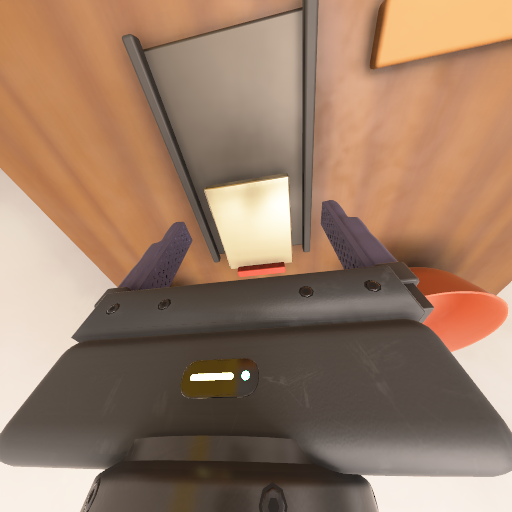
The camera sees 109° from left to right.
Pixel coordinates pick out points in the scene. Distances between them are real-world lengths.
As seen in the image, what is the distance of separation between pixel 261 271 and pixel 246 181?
99mm

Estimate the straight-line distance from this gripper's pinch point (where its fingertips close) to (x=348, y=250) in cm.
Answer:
7.9

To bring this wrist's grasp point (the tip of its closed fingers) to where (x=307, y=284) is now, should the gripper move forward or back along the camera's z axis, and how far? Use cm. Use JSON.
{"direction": "back", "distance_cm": 8.8}

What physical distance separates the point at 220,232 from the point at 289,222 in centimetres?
7.1

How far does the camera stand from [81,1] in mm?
114

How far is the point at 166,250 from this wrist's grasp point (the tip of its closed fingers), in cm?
6.8

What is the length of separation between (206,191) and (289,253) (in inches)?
4.25

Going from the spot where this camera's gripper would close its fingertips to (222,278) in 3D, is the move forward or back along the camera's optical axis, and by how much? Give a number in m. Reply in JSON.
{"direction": "forward", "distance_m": 0.124}

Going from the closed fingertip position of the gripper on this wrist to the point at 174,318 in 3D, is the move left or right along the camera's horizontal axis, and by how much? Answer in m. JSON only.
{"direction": "left", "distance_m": 0.024}

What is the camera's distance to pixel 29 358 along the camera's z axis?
0.219 meters

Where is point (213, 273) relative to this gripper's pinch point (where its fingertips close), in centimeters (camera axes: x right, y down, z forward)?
(-6.0, 5.4, 11.7)

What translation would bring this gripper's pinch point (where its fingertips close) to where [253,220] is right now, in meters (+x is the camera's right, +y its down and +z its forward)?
(0.001, -0.007, 0.029)

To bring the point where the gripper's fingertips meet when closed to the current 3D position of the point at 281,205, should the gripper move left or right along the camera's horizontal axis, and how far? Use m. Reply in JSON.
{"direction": "right", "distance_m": 0.027}

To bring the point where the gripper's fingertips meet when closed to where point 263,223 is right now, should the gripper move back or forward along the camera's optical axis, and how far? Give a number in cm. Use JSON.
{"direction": "forward", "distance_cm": 3.1}

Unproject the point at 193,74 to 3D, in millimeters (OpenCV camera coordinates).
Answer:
(-44, -129, 128)

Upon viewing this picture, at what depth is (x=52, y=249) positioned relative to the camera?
254 millimetres

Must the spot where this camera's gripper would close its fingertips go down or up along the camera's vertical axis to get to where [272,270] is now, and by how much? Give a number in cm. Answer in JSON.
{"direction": "down", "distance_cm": 4.5}

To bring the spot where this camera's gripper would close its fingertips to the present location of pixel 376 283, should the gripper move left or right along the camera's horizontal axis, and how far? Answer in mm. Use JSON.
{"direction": "right", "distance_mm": 42}

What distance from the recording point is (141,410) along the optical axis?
0.041m

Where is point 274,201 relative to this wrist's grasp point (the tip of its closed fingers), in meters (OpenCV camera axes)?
(0.020, -0.022, 0.016)
